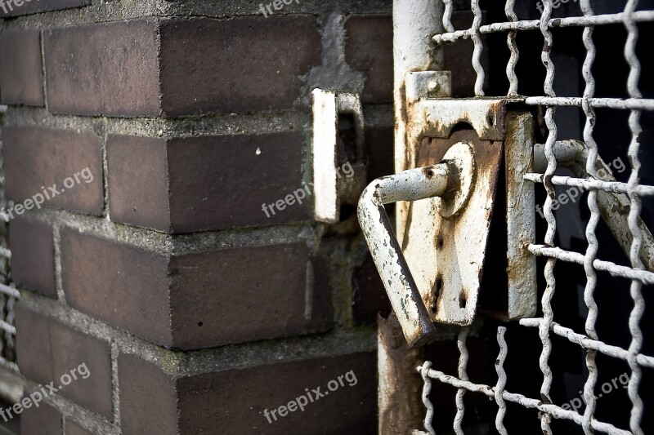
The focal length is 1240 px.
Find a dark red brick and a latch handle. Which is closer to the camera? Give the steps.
Dark red brick: at (194, 290), depth ~ 94.1 cm
Latch handle: at (391, 247), depth ~ 85.4 cm
Depths: 85.4 < 94.1
Closer: latch handle
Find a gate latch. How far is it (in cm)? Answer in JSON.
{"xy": [454, 208], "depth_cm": 89.5}
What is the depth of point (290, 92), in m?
0.961
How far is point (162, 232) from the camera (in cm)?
94.1
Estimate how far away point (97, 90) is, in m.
1.008
